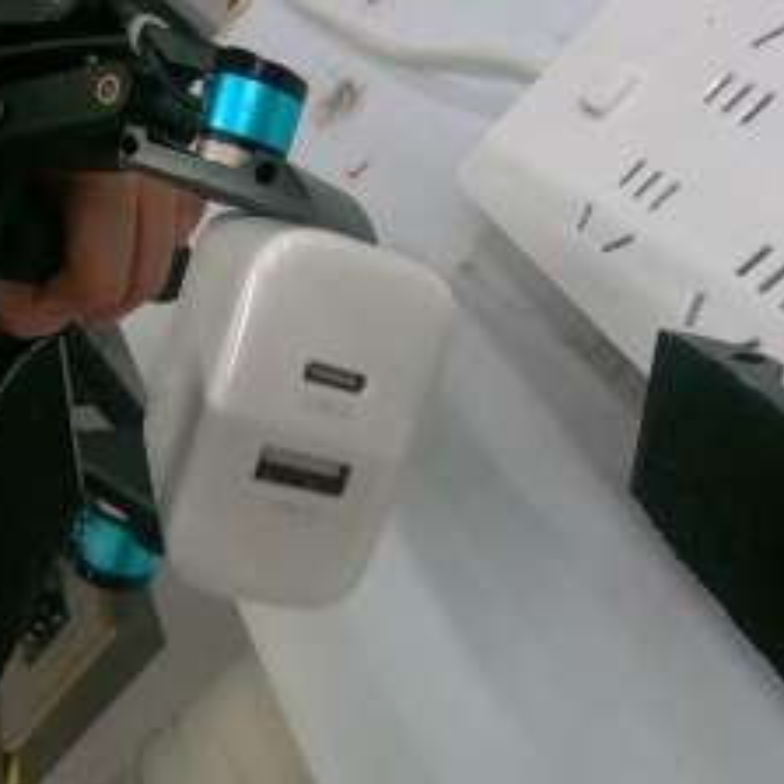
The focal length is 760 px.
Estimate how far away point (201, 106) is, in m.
0.134
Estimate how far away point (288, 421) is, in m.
0.094
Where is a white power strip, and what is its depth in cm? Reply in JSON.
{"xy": [757, 169], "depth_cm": 16.1}
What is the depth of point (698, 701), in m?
0.159
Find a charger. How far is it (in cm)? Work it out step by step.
Location: (309, 334)
Edge pixels: (223, 592), (341, 240)
Size in the image = sqrt((341 - 223)**2 + (592 - 240)**2) = 371 px
True size ~ 4.8 cm
Depth = focal length * true size / size in the image = 760 * 4.8 / 371 = 9.8 cm
